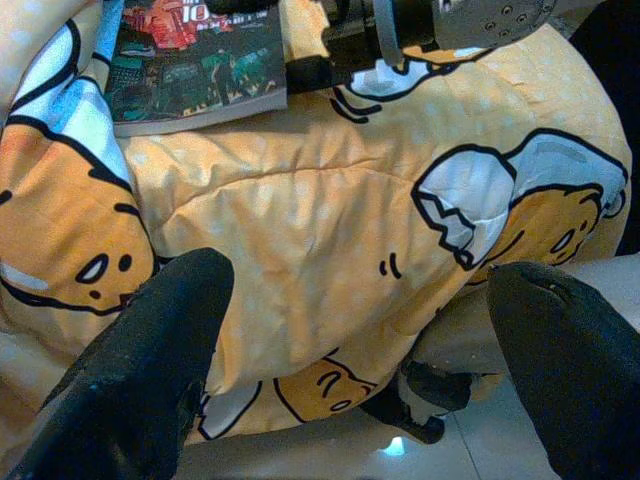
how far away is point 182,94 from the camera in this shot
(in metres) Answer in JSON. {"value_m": 0.311}
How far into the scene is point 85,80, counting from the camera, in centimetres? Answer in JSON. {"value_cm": 28.3}
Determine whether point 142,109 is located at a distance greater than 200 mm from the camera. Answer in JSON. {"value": true}
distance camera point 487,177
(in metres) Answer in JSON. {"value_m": 0.362}
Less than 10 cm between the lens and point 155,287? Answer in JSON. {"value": true}
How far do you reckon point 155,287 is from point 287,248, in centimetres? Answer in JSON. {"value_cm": 23.6}
